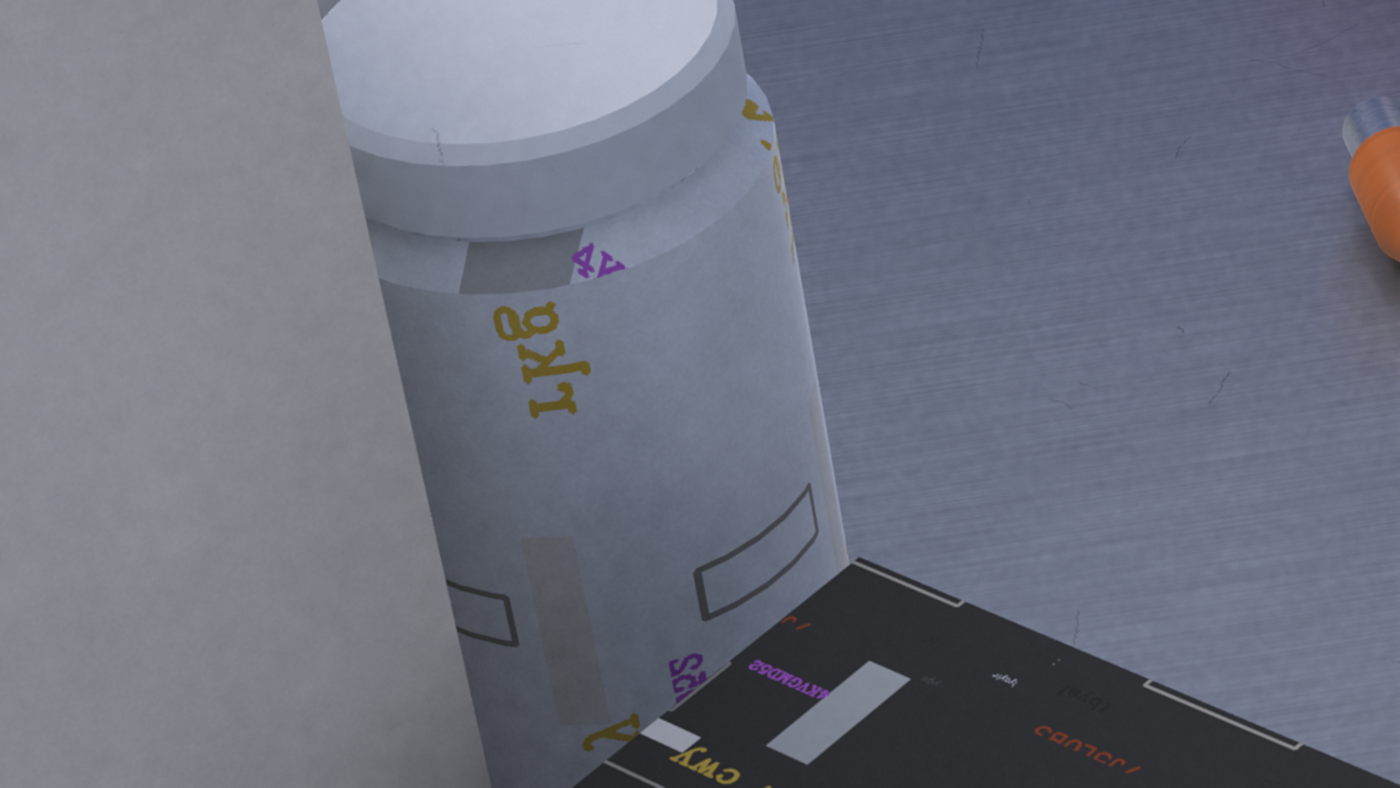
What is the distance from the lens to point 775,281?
0.751 metres

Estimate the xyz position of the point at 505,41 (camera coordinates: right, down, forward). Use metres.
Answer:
(-0.025, -0.046, 0.740)

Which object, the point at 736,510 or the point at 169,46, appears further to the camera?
the point at 736,510

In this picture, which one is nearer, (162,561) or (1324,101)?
(162,561)

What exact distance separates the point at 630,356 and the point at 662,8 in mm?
46

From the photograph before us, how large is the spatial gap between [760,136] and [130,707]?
115 mm

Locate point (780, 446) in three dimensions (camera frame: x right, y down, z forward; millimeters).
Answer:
(11, 7, 760)

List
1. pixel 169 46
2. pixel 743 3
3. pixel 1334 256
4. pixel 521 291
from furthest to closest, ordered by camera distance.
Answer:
pixel 743 3 → pixel 1334 256 → pixel 521 291 → pixel 169 46

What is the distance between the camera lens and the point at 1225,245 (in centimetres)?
89.9

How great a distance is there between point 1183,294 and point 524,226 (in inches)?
7.51

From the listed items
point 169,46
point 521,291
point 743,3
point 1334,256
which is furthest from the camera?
point 743,3

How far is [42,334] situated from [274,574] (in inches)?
1.98

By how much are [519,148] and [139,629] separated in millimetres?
78

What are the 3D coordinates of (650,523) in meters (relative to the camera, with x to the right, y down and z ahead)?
(-0.007, 0.017, 0.751)

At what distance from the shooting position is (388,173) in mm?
727

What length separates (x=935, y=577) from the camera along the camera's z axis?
0.840 metres

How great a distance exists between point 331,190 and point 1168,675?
0.183 m

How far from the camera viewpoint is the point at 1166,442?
2.817 ft

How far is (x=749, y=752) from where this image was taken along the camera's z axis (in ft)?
2.284

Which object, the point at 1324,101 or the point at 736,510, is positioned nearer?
the point at 736,510

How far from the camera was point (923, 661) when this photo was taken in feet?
2.315

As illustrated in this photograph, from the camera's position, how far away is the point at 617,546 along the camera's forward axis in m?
0.752

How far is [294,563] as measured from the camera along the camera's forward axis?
2.315ft
